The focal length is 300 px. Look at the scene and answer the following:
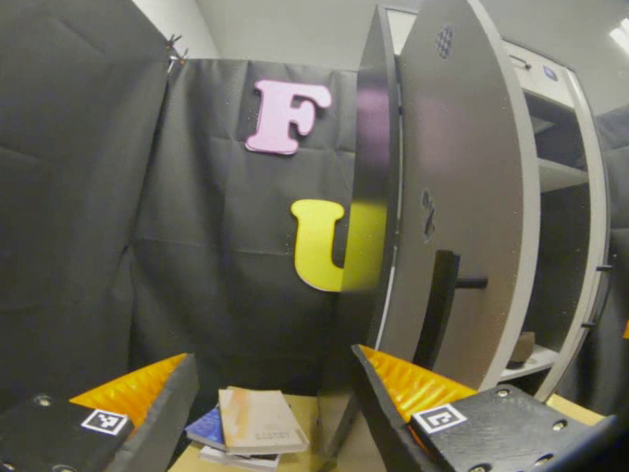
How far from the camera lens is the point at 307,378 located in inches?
37.45

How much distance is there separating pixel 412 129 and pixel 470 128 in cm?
17.2

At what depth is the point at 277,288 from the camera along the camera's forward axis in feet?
3.122

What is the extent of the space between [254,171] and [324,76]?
551mm

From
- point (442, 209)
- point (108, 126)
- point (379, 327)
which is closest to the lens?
point (442, 209)

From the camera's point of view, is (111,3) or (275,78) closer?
(111,3)

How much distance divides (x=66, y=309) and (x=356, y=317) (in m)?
0.699

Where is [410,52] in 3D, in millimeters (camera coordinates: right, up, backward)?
(162, 304, -350)

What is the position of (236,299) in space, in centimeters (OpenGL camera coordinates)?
(-24.9, -24.1, -92.8)

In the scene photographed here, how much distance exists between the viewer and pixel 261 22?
1.824 meters

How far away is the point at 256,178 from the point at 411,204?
699mm

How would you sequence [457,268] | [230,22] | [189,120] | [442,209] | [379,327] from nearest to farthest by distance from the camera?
1. [457,268]
2. [442,209]
3. [379,327]
4. [189,120]
5. [230,22]

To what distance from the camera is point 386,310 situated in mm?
421

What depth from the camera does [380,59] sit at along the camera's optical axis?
0.445 m

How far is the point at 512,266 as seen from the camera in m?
0.160

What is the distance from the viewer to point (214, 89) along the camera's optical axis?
972 mm

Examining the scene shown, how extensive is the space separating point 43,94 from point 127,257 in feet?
2.077

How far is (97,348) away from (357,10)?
2730 mm

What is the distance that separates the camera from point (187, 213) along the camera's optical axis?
906 mm

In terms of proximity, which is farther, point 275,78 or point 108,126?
point 275,78

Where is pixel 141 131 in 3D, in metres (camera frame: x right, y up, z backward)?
(-0.589, 0.404, -0.833)

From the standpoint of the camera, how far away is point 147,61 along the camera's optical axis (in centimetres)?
77.5

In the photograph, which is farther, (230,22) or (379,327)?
(230,22)
